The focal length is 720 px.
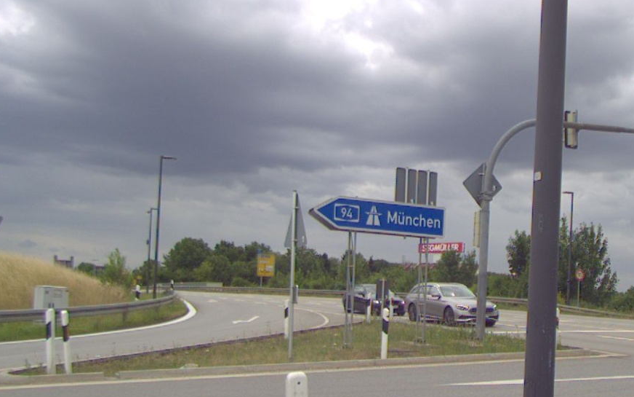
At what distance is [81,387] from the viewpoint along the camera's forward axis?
1017 cm

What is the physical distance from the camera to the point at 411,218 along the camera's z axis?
17800 millimetres

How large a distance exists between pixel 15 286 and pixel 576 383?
23452mm

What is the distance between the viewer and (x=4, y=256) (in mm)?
35585

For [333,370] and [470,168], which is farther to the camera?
[470,168]

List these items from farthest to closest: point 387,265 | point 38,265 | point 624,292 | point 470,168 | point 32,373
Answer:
point 387,265, point 624,292, point 38,265, point 470,168, point 32,373

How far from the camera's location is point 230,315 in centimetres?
2715

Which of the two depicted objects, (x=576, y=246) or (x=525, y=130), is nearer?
(x=525, y=130)

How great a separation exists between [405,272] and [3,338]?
173 feet

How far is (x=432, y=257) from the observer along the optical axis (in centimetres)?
6578

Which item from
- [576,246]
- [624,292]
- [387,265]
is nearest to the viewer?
[624,292]

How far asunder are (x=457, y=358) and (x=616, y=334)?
825cm

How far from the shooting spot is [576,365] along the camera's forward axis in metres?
12.5

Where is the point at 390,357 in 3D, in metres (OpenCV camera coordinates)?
(1.44, 2.92, 13.49)

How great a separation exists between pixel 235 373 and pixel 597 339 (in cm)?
1043

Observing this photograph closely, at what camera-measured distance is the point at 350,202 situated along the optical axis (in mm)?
17303

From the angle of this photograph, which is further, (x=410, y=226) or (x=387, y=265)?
(x=387, y=265)

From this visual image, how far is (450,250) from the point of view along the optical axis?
2563 inches

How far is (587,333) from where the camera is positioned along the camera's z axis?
19.7m

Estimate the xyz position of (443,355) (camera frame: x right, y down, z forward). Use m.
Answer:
(2.55, 3.00, 13.97)

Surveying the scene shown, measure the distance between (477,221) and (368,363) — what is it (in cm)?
668

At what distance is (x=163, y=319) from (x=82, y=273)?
17198 millimetres

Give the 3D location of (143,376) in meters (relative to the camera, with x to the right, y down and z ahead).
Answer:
(-2.69, 2.68, 11.42)
